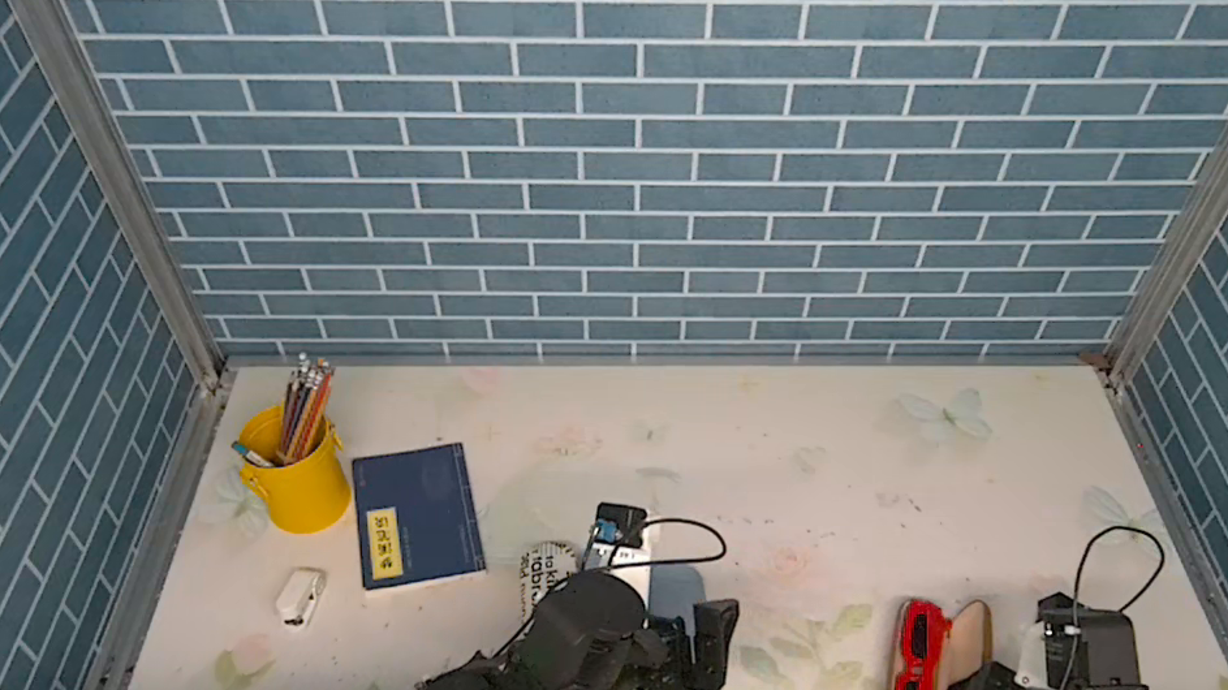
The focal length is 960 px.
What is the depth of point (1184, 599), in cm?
103.2
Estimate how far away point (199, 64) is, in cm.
95.7
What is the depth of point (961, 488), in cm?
111.2
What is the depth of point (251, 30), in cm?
92.9
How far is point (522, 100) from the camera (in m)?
0.985
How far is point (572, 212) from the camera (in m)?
1.091
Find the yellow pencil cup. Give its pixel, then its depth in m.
(306, 492), 1.004 m
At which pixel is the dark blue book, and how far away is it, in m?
(419, 516), 1.075 m
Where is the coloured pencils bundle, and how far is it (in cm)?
(305, 396), 98.2 cm
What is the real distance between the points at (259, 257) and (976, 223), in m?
0.842
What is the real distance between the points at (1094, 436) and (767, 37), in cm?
63.0
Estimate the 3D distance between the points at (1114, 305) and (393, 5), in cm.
91.7
